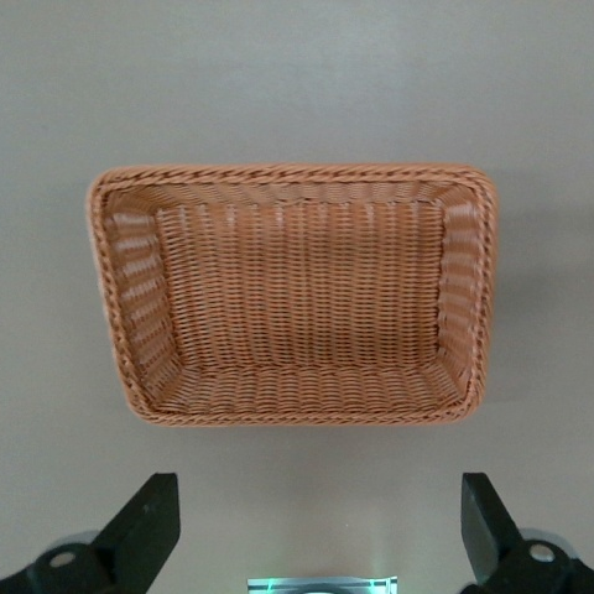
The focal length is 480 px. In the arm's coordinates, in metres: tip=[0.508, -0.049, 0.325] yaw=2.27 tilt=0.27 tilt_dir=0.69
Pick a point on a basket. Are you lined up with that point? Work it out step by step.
Basket: pixel (277, 293)
Spot straight below the gripper: (340, 250)
Offset right in the image ≈ -0.063 m
Offset up in the image ≈ -0.042 m
Image right, in the arm's axes = (cos(yaw), sin(yaw)) = (cos(2.27), sin(2.27)) = (-0.644, 0.765)
Image up, in the arm's axes = (-sin(yaw), cos(yaw)) = (-0.765, -0.644)
Move = offset right × image right + offset up × image up = -0.063 × (-0.644, 0.765) + (-0.042) × (-0.765, -0.644) = (0.073, -0.021) m
Goal = tip + move = (0.508, -0.049) + (0.073, -0.021) = (0.581, -0.070) m
Distance to move = √(0.073² + (-0.021)²) = 0.076 m
Lined up (within 0.02 m)? 0.076 ≥ 0.02, so no
